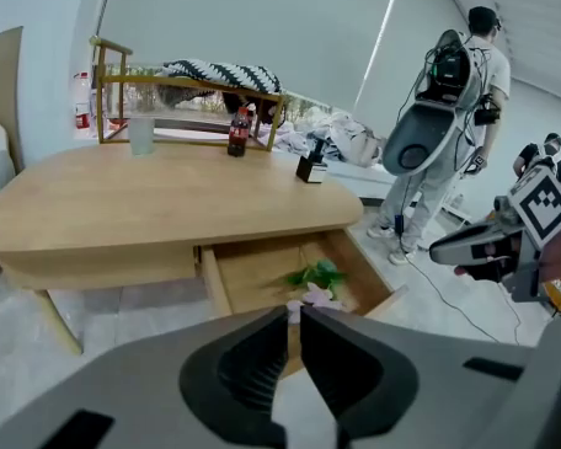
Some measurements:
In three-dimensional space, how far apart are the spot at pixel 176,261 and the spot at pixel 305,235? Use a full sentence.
The direct distance between the spot at pixel 176,261 and the spot at pixel 305,235 works out to 32.0 centimetres.

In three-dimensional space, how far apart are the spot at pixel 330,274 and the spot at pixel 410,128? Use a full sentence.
The direct distance between the spot at pixel 330,274 and the spot at pixel 410,128 works out to 95.8 centimetres.

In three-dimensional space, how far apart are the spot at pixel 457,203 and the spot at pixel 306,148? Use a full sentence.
The direct distance between the spot at pixel 457,203 and the spot at pixel 306,148 works out to 323.4 centimetres.

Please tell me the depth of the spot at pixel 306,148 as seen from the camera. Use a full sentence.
The spot at pixel 306,148 appears at a camera distance of 115.4 centimetres.

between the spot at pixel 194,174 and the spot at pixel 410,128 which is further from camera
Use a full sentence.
For the spot at pixel 194,174 versus the spot at pixel 410,128, the deeper object is the spot at pixel 410,128.

